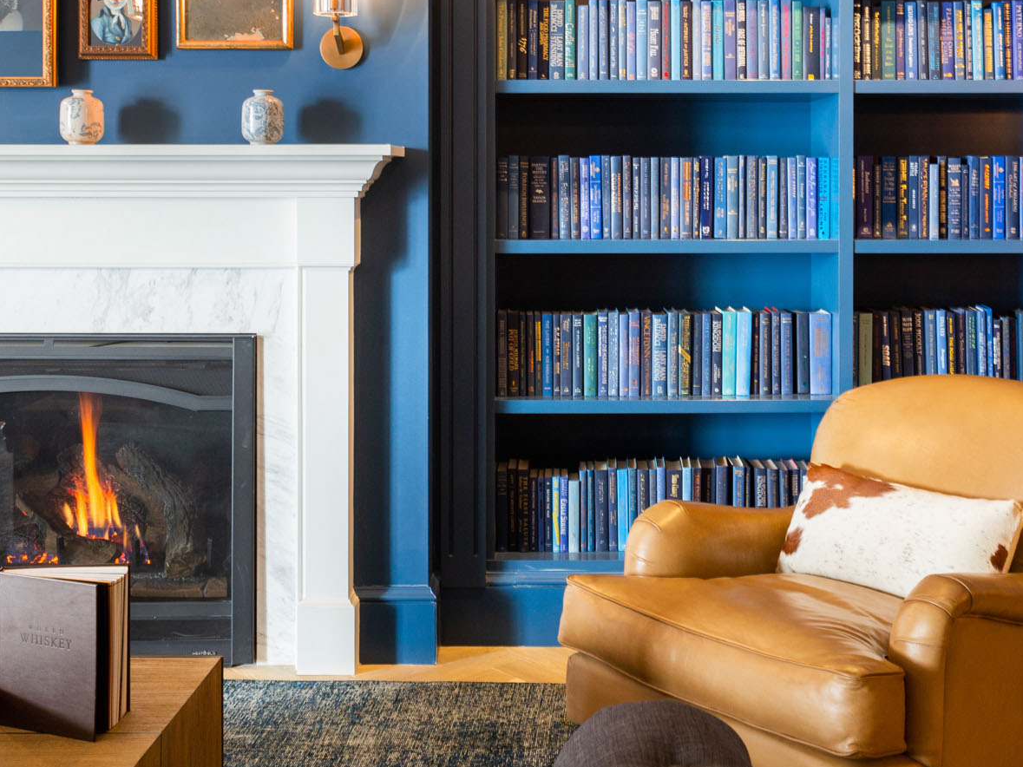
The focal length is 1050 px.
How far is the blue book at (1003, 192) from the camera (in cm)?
285.2
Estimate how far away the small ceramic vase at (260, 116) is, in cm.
255.1
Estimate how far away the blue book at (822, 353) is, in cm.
283.8
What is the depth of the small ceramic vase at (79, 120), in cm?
254.9
